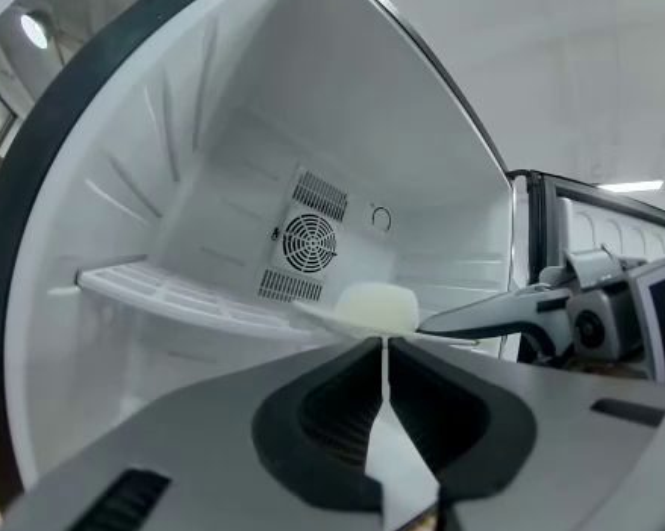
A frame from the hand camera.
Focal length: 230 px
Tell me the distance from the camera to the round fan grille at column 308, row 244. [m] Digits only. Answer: 0.314
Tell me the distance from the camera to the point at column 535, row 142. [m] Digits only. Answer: 2.146
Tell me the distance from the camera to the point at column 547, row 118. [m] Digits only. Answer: 1.730
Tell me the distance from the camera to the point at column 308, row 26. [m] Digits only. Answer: 0.131
